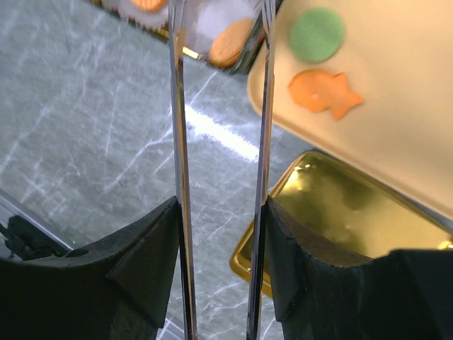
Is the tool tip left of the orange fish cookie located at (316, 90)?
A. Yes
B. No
A
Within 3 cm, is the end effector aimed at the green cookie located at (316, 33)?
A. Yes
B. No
B
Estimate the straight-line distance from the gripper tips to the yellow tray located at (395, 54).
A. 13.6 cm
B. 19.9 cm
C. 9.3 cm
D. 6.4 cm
B
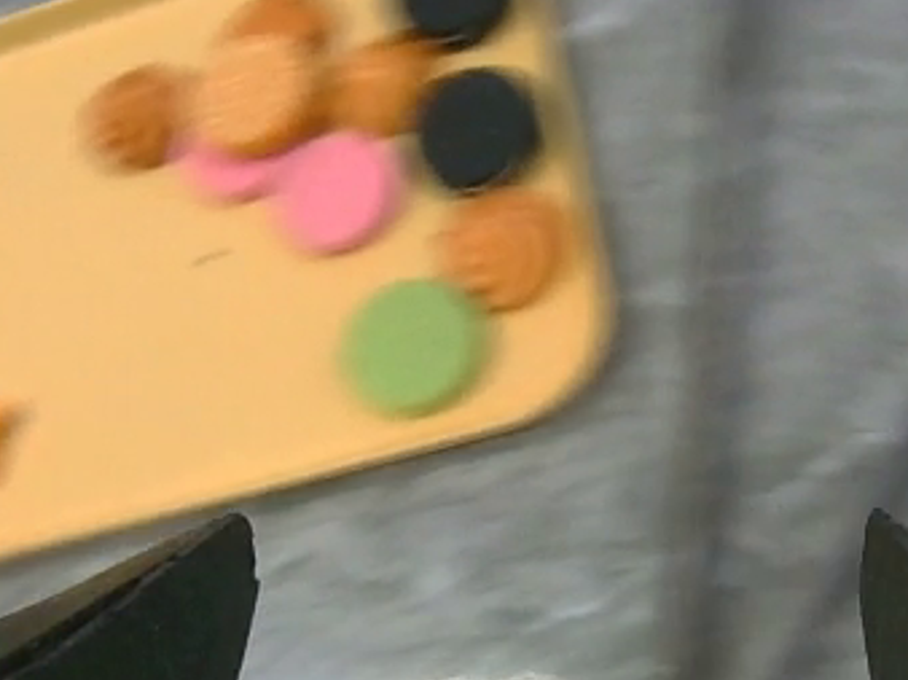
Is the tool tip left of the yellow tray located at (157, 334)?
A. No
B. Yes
A
